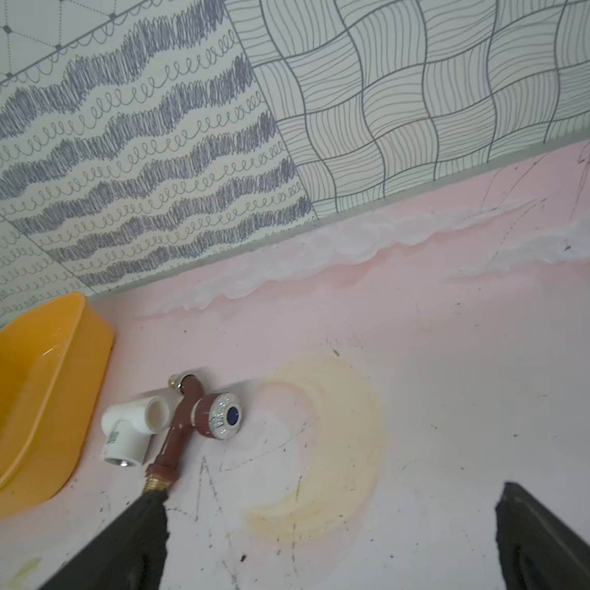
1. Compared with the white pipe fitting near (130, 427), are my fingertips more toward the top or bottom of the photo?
bottom
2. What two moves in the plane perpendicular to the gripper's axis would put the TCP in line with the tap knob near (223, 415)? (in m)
left 0.094, down 0.132
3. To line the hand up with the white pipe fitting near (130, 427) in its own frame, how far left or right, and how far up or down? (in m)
left 0.192, down 0.160
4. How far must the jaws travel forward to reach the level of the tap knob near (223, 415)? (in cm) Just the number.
17.3
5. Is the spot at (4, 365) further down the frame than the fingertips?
no
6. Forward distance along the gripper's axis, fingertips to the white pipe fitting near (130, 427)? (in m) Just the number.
0.187
